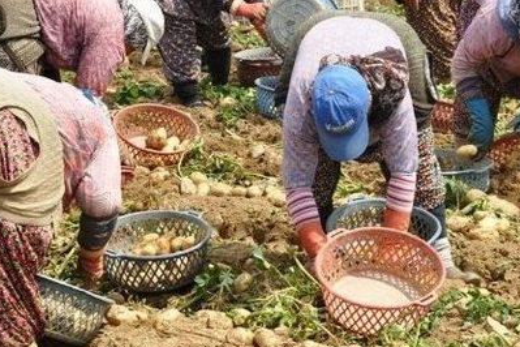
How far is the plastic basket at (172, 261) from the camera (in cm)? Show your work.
Edges: (105, 250), (210, 250)
Real size ≈ 36.6 cm
Size in pixels = 210 - 105 = 105 px
Focal length ≈ 990 px
Distance from the camera = focal length * real size / size in pixels = 990 * 36.6 / 105 = 345.1 cm
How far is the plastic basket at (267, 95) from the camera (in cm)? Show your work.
Edges: (266, 76), (268, 118)
Real size ≈ 23.7 cm
Size in pixels = sqrt((268 - 266)^2 + (118 - 76)^2) = 42 px
Distance from the camera = focal length * real size / size in pixels = 990 * 23.7 / 42 = 558.6 cm
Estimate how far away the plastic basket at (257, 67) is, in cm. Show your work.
Edges: (234, 64), (281, 64)
Real size ≈ 28.7 cm
Size in pixels = 281 - 234 = 47 px
Distance from the camera = focal length * real size / size in pixels = 990 * 28.7 / 47 = 604.5 cm
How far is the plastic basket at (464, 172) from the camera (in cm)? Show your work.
Edges: (438, 159), (491, 174)
Real size ≈ 24.8 cm
Size in pixels = sqrt((491 - 438)^2 + (174 - 159)^2) = 55 px
Distance from the camera = focal length * real size / size in pixels = 990 * 24.8 / 55 = 446.4 cm
